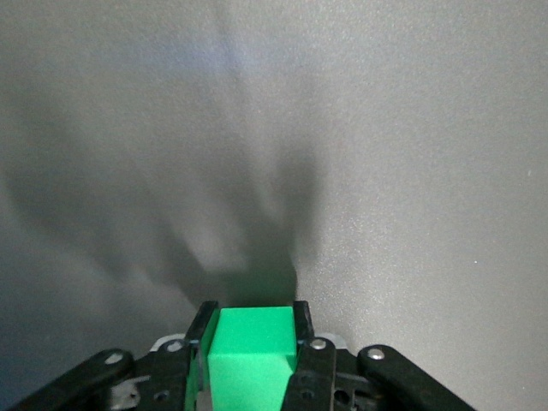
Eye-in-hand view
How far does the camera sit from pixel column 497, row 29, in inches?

About 5.1in from the camera.

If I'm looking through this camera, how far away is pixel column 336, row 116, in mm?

139mm, roughly.

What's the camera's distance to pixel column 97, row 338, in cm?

About 16.9cm from the camera.

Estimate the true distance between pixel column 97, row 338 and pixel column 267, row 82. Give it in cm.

Around 15.2cm.

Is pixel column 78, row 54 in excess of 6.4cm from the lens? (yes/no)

yes

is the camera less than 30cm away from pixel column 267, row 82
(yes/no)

yes

